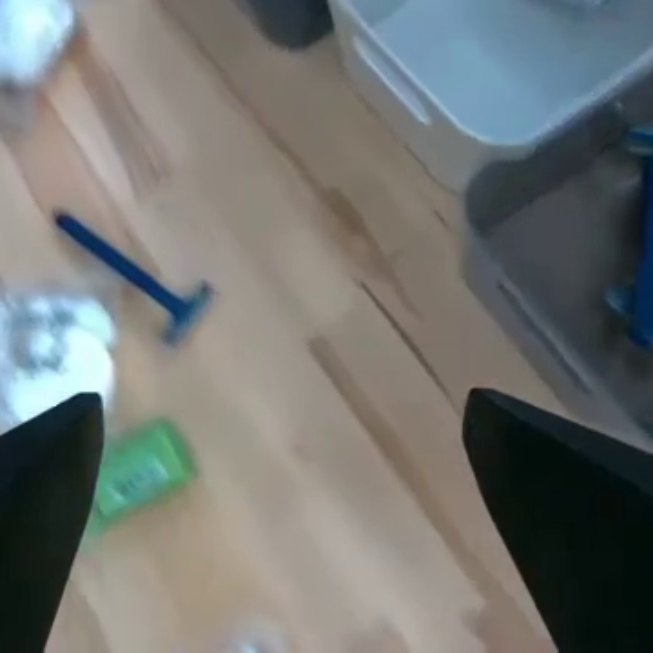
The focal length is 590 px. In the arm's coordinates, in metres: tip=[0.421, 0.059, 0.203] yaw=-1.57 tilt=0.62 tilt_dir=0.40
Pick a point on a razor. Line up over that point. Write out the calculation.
Razor: at (133, 274)
Going straight down, the gripper lands at: (370, 441)
Gap right in the picture ≈ -0.127 m
Gap up in the picture ≈ 0.093 m
Picture right, in the arm's axes = (cos(yaw), sin(yaw)) = (cos(-1.57), sin(-1.57)) = (0.001, -1.000)
Picture up, in the arm's axes = (-sin(yaw), cos(yaw)) = (1.000, 0.001)
Move = gap right × picture right + gap up × picture up = -0.127 × (0.001, -1.000) + 0.093 × (1.000, 0.001) = (0.093, 0.127) m
Target = tip + move = (0.421, 0.059) + (0.093, 0.127) = (0.514, 0.186) m
Distance to move = √(0.093² + 0.127²) = 0.157 m
Lined up before moving (within 0.02 m)? 0.157 ≥ 0.02, so no
